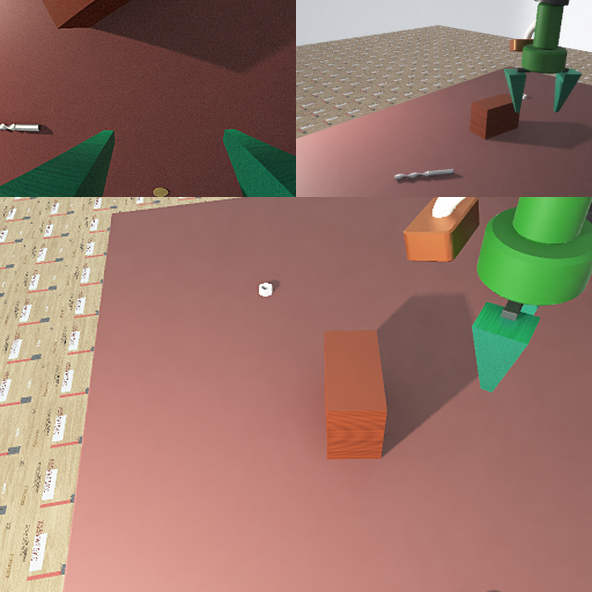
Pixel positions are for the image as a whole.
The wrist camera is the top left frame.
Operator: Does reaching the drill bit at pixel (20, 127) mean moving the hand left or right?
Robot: Left for the drill bit at pixel (20, 127).
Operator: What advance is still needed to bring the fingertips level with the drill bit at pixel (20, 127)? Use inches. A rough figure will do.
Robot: Close to 3 inches.
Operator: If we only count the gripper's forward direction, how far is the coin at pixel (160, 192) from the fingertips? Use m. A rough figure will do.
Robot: 0.09 metres forward.
